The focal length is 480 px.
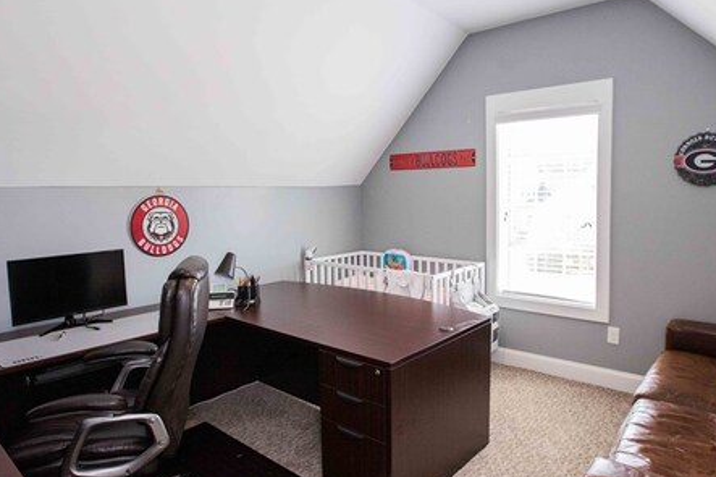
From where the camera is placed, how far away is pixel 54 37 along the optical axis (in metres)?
2.17

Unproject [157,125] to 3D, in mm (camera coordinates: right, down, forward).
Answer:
(-1205, -685, 2877)

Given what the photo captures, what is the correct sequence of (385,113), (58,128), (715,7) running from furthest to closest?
(385,113) → (58,128) → (715,7)

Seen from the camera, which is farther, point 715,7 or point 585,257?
point 585,257

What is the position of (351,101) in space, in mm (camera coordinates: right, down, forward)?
(-48, -1079, 3699)

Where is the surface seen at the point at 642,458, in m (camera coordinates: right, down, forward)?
(1.08, 0.83, 1.82)

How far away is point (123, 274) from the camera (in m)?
2.94

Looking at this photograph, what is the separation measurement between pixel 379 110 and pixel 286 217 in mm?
1207

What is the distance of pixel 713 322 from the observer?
2997 mm

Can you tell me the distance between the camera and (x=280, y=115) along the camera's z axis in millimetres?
3391

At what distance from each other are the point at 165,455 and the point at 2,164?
5.84ft

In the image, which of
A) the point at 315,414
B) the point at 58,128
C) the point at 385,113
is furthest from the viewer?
the point at 385,113

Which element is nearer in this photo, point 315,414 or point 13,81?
point 13,81

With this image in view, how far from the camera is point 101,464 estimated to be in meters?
1.80

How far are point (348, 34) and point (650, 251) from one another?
2498mm

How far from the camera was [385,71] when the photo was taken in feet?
11.9

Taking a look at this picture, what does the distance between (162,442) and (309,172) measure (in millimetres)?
2672

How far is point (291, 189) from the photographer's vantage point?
4.15 meters

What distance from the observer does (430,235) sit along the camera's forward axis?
4.33 meters

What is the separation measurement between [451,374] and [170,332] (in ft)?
4.24

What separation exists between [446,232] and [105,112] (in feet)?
9.10

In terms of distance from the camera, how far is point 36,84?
90.6 inches

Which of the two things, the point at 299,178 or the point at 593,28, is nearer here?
the point at 593,28
